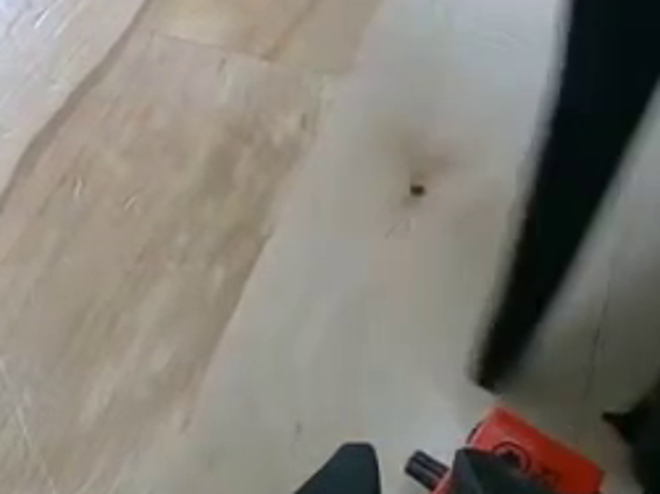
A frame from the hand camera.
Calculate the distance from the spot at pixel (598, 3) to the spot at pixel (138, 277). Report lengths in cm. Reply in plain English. Straight-line distance, the spot at pixel (598, 3) to the spot at pixel (138, 277): 7.3 cm.
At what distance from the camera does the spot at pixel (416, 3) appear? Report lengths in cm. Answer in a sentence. The depth of the spot at pixel (416, 3) is 15.6 cm.
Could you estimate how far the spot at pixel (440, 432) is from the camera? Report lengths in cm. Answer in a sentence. The spot at pixel (440, 432) lies at roughly 11.7 cm from the camera.
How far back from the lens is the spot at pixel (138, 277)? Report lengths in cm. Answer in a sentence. From where the picture was taken, the spot at pixel (138, 277) is about 12.9 cm away.
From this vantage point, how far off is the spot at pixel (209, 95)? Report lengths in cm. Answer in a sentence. The z-distance from the camera to the spot at pixel (209, 95) is 14.6 cm.
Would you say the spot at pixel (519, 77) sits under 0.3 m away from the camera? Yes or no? yes
